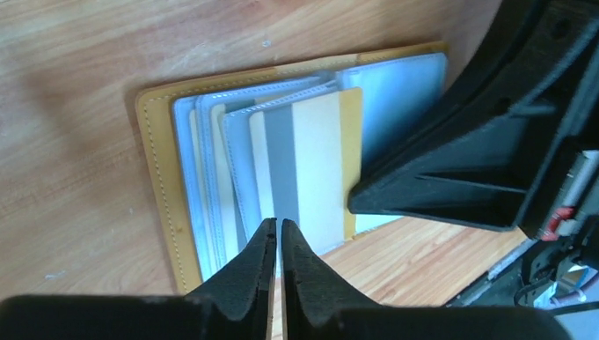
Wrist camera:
Question: Can you tell me which is farther away, pixel [355, 18] or pixel [115, 247]?
Answer: From the camera's viewpoint, the farther of pixel [355, 18] and pixel [115, 247] is pixel [355, 18].

Question: What depth would a depth sensor at the camera report for the card @ [315, 164], in meters?
Answer: The depth of the card @ [315, 164] is 0.175 m.

Question: Is pixel [279, 5] further away from the camera than pixel [32, 36]?
Answer: yep

Question: Which is the more distant of pixel [131, 277] and pixel [265, 239]?
Answer: When pixel [131, 277] and pixel [265, 239] are compared by camera distance, the farther is pixel [131, 277].

Question: Give me the range from the camera to pixel [256, 41]. Measure in meters.
Answer: Seen from the camera, pixel [256, 41] lies at a depth of 0.156 m.

